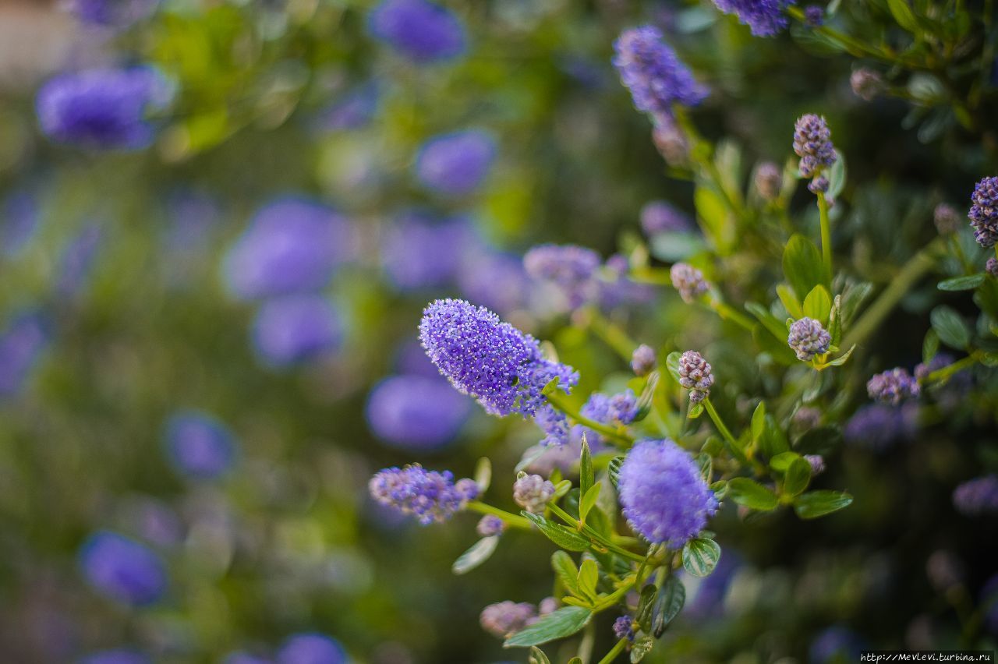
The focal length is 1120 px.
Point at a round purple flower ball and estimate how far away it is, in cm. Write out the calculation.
Pixel: (103, 107)
Edges: (38, 114), (170, 99)
Size in pixels = √((170 − 38)² + (114 − 99)²) = 133 px
True size ≈ 5.0 cm
Depth = focal length × true size / size in pixels = 1120 × 5.0 / 133 = 42.1 cm
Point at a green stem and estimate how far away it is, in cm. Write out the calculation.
Pixel: (892, 294)
Edges: (845, 347), (941, 238)
Size in pixels = √((941 − 845)² + (347 − 238)²) = 145 px
True size ≈ 4.3 cm
Depth = focal length × true size / size in pixels = 1120 × 4.3 / 145 = 33.2 cm
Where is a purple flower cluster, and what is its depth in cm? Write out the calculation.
Pixel: (489, 357)
Edges: (423, 317), (569, 386)
Size in pixels = √((569 − 423)² + (386 − 317)²) = 161 px
True size ≈ 3.8 cm
Depth = focal length × true size / size in pixels = 1120 × 3.8 / 161 = 26.4 cm
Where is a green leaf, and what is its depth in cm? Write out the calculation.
Pixel: (551, 627)
Edges: (503, 646), (592, 611)
Size in pixels = √((592 − 503)² + (646 − 611)²) = 96 px
True size ≈ 2.3 cm
Depth = focal length × true size / size in pixels = 1120 × 2.3 / 96 = 26.8 cm
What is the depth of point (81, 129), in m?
0.415
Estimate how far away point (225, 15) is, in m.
0.439
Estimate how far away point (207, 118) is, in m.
0.453
